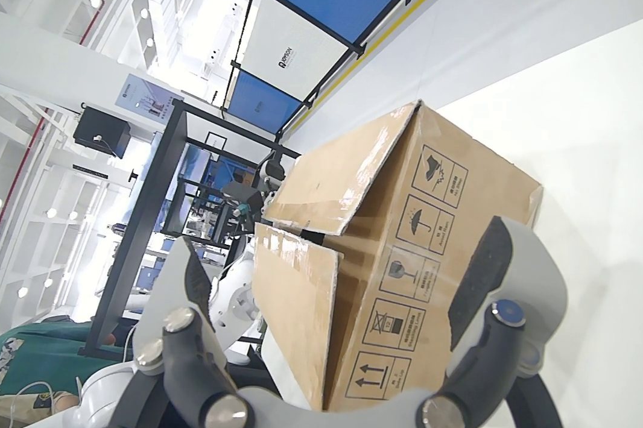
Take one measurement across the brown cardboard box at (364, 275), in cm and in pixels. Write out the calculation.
Real size: about 23.5 cm
Opposite edges: (301, 389), (451, 123)
Apparent size = sqrt((451 - 301)^2 + (389 - 123)^2) = 305 px
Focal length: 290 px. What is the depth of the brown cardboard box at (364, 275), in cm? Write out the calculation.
Depth = focal length * real size / apparent size = 290 * 23.5 / 305 = 22.3 cm
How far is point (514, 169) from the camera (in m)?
0.264
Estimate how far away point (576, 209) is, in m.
0.255
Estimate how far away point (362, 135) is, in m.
0.270
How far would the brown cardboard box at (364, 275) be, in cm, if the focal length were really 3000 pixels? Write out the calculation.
Depth = focal length * real size / apparent size = 3000 * 23.5 / 305 = 231.1 cm
